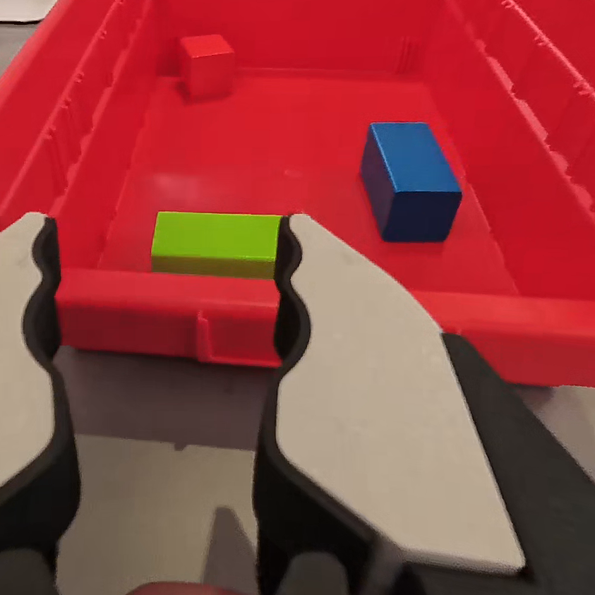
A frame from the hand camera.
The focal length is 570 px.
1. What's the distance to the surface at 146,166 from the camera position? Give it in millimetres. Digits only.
307
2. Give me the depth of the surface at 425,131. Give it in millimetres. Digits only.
301
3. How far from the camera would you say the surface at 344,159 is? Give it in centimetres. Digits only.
33.1
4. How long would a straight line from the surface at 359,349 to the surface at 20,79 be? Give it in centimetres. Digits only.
14.4
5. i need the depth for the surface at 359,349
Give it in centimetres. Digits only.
9.3
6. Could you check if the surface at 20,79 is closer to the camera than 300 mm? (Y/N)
Y
